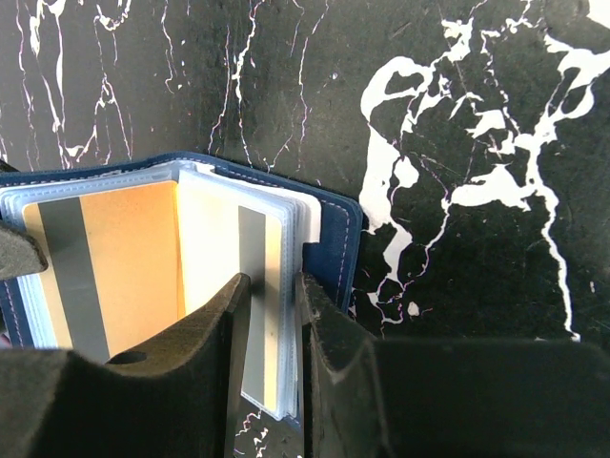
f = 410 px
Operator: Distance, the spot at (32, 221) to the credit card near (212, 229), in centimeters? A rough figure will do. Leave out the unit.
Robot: 6
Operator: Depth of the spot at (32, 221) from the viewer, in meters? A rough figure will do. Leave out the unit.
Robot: 0.13
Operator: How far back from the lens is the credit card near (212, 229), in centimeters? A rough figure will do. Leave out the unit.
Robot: 16
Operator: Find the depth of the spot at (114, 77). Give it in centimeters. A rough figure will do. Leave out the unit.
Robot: 19
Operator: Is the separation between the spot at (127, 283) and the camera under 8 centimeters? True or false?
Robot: False
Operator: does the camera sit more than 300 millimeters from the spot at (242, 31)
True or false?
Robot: False
